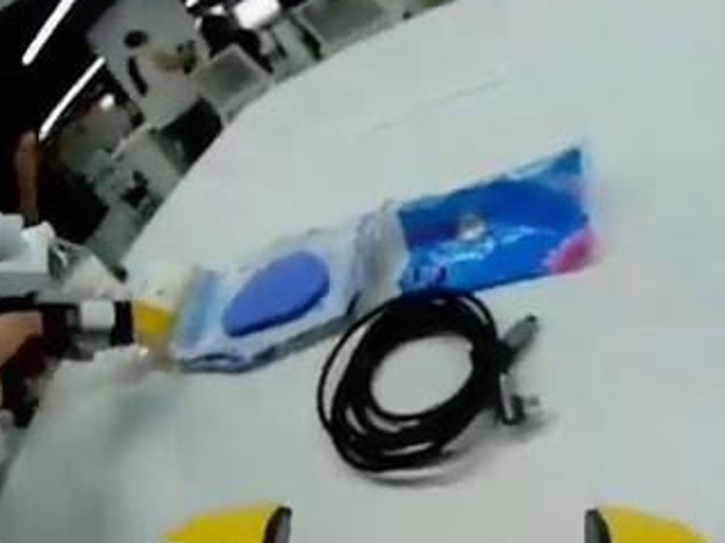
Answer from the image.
Query: ok so point (x=178, y=121) and point (x=37, y=480), which one is further away from the camera in this shot
Result: point (x=178, y=121)
Query: What depth does the camera see point (x=146, y=507) at?
Result: 30.4 cm
Query: How distant is point (x=507, y=237) from point (x=294, y=255)?
Result: 19.1 cm
Query: Quick one: depth of point (x=401, y=185)?
Result: 42.1 cm
